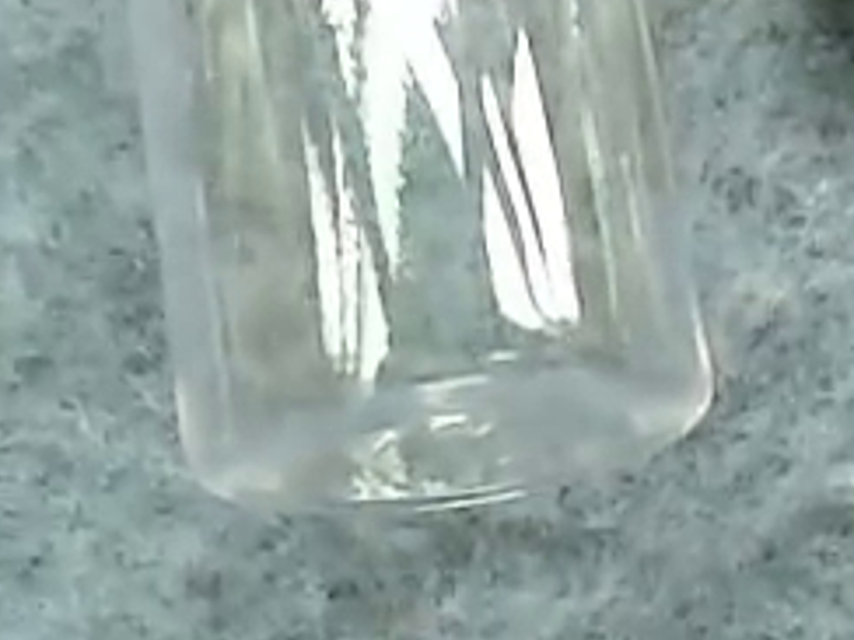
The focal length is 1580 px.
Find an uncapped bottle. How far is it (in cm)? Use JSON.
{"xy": [400, 99], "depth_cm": 12.3}
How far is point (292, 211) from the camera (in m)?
0.124
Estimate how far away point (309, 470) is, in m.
0.128
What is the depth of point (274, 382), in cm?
12.2
